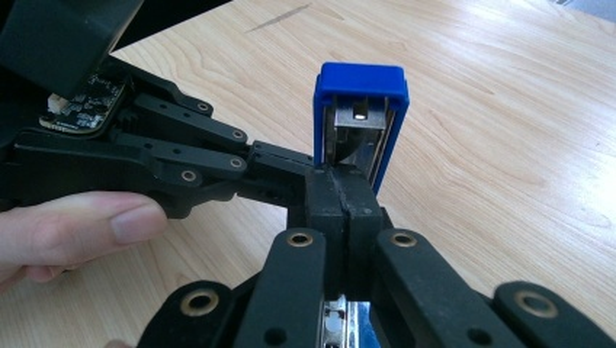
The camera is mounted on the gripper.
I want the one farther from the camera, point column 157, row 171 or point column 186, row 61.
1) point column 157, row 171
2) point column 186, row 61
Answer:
2) point column 186, row 61
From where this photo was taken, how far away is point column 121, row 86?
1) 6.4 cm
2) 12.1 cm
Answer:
2) 12.1 cm
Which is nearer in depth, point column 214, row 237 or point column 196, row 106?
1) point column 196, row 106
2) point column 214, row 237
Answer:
1) point column 196, row 106
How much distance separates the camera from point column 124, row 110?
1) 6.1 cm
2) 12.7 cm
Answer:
2) 12.7 cm
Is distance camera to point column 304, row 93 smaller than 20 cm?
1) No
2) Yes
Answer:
1) No
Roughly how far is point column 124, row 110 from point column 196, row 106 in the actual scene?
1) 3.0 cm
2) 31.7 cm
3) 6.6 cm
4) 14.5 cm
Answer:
1) 3.0 cm
